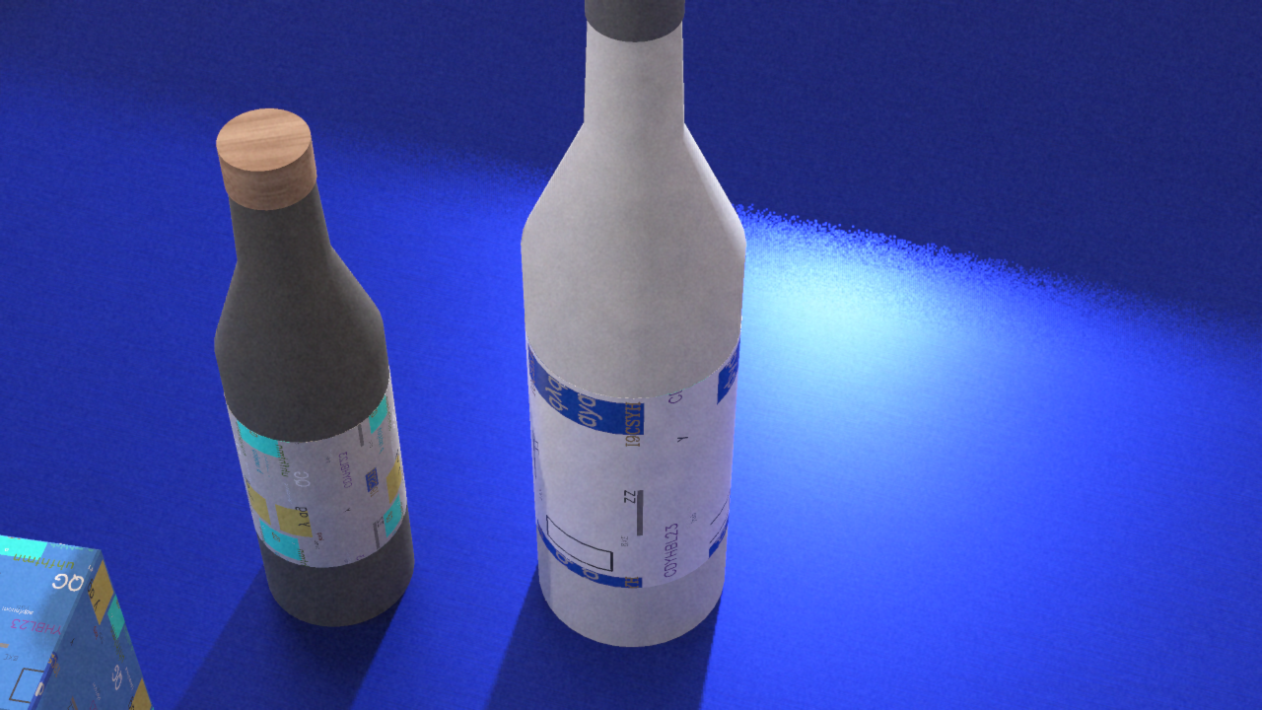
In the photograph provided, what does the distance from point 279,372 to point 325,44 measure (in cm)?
39.0

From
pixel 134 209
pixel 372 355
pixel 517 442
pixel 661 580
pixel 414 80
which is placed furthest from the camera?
pixel 414 80

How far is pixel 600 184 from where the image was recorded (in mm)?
620

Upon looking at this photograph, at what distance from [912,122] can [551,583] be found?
0.34m

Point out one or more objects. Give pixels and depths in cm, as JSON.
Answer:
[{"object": "bottle", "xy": [633, 346], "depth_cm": 64.5}]

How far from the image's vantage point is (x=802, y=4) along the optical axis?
1048 mm

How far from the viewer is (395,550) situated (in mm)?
770

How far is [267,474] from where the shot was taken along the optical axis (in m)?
0.71

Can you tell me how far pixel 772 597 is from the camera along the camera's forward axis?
0.79 m

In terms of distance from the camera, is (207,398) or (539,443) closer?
(539,443)

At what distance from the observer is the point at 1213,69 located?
1013 millimetres

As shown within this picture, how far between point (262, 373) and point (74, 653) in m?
0.12

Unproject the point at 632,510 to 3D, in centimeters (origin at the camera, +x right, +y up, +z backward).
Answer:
(0.1, -5.6, -71.0)

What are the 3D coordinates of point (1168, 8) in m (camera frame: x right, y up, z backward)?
(0.286, 0.184, -1.046)

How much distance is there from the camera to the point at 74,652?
1.978 feet

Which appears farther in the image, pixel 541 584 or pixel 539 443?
pixel 541 584

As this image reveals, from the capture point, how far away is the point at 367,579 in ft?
2.51

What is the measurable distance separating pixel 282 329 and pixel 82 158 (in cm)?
34.6
